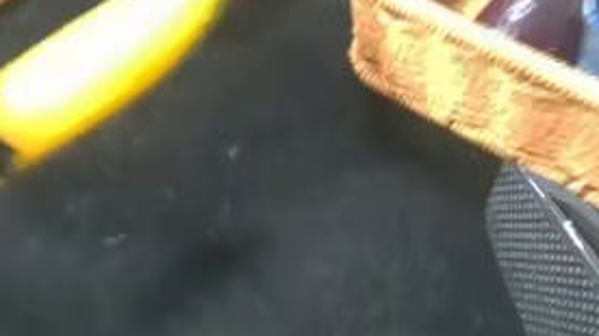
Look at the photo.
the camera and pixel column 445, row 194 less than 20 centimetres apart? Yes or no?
no

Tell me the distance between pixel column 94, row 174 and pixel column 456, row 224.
18.5 centimetres

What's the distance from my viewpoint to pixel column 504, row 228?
13.1 centimetres

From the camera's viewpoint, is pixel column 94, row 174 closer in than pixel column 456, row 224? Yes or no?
no

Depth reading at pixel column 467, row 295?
30.3 centimetres

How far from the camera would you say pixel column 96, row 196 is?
36.2 centimetres

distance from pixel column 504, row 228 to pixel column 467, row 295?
18.0 centimetres

